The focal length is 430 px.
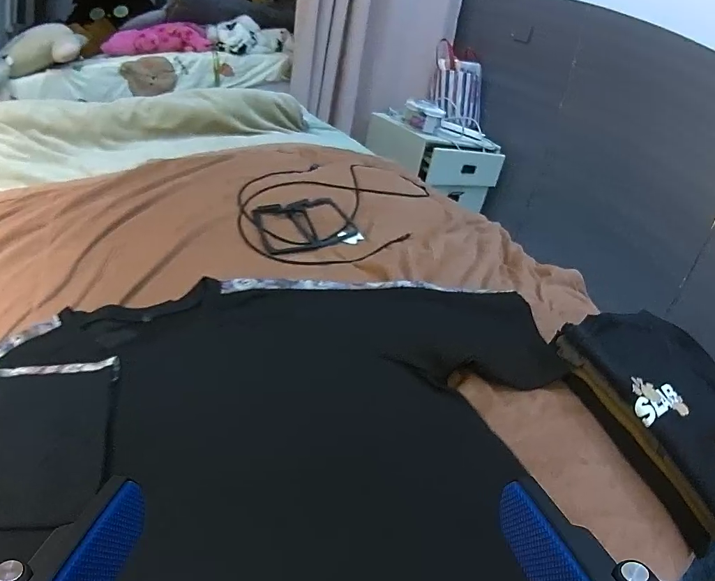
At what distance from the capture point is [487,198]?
1.74 metres

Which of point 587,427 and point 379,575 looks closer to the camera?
point 379,575

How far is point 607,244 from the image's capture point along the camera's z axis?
1344 mm

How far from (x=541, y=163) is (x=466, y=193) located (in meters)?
0.33

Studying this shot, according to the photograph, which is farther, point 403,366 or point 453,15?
point 453,15

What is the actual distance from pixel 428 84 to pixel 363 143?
0.38 metres

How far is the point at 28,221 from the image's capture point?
21.68 inches

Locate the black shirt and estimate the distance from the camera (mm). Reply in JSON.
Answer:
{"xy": [288, 442], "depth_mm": 359}

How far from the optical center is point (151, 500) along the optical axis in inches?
11.23

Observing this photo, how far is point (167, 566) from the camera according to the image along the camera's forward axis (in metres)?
0.24

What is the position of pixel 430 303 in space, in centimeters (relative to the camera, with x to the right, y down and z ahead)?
(9.6, 1.6, 56.2)

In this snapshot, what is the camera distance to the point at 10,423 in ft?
0.98

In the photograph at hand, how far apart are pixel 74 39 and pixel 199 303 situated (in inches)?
48.69

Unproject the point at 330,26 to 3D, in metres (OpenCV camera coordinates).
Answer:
(-0.070, -0.959, 1.350)

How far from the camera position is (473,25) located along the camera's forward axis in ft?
5.10

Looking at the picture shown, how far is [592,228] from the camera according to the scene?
1.38m

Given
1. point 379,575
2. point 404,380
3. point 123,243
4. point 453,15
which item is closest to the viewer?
point 379,575

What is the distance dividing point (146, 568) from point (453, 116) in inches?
66.55
